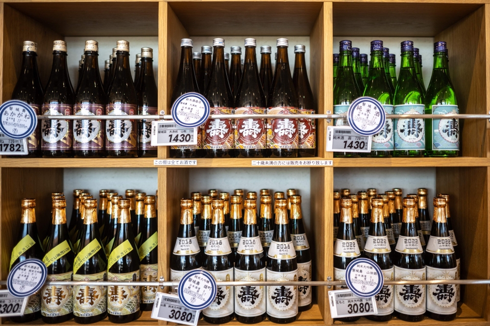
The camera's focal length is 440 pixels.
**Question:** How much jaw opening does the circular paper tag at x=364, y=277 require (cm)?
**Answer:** Roughly 9.1cm.

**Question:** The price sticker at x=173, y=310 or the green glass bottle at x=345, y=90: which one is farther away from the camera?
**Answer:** The green glass bottle.

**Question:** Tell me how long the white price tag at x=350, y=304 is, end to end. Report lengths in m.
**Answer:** Roughly 0.107m.

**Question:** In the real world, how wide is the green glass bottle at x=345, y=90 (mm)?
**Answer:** Roughly 70mm.

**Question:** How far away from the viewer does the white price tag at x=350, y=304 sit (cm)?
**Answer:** Roughly 100.1cm.

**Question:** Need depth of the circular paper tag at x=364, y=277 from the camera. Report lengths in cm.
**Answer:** Roughly 98.8cm.

